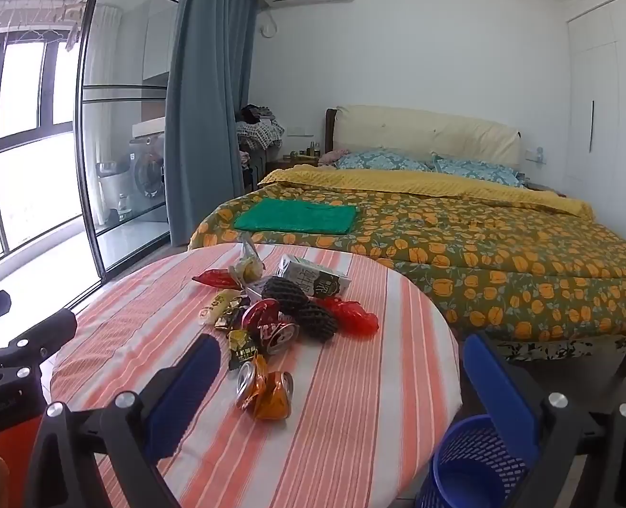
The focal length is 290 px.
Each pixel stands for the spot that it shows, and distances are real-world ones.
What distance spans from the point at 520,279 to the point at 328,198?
77.9 centimetres

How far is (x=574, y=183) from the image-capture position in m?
1.864

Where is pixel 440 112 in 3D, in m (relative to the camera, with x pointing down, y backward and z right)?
(-1.252, -2.165, 1.082)

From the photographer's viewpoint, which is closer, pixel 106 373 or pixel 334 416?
pixel 334 416

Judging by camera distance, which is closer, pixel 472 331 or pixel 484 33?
pixel 472 331

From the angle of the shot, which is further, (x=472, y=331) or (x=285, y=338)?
(x=472, y=331)

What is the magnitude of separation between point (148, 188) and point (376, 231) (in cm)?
239.9

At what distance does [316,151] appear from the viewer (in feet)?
8.563

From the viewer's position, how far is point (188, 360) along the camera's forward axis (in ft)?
0.297

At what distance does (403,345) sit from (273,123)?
258.3 centimetres

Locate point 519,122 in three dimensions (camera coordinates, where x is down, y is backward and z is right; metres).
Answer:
(-1.205, -1.954, 1.825)

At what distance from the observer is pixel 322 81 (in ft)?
7.726

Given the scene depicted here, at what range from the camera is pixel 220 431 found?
26.2cm

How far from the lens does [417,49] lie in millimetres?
1991

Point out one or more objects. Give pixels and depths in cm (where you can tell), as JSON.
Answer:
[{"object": "milk carton", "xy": [315, 278], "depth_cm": 46.9}, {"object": "blue mesh bin", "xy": [463, 471]}, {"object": "bed", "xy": [482, 248], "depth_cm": 69.4}, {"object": "orange can", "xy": [269, 391], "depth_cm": 27.2}, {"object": "green cloth", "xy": [297, 219], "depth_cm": 88.5}]

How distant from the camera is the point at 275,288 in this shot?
409 millimetres

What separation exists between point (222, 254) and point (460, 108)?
2.414 metres

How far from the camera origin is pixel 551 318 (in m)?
0.532
